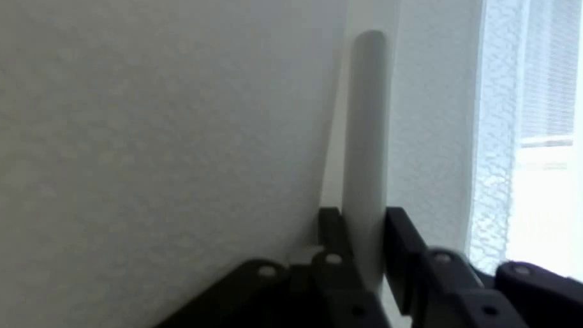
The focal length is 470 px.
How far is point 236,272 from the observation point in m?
0.118

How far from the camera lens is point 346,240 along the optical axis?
142 millimetres

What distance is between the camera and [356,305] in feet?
0.324

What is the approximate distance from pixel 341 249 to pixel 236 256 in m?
0.033

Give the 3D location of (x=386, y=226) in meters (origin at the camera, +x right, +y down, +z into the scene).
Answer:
(0.032, 0.021, 0.158)

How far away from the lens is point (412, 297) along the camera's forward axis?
0.132 m

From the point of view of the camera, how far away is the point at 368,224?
15.6 centimetres

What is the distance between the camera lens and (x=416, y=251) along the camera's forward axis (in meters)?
0.134

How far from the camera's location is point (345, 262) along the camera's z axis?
12.5 centimetres

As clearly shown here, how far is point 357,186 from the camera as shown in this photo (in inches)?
6.38

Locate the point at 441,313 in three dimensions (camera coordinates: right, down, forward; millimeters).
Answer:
(34, 34, 106)

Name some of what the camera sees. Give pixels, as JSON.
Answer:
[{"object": "slim white rod", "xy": [368, 123]}]

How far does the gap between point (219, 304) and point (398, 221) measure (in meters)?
0.073

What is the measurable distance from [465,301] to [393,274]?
48mm
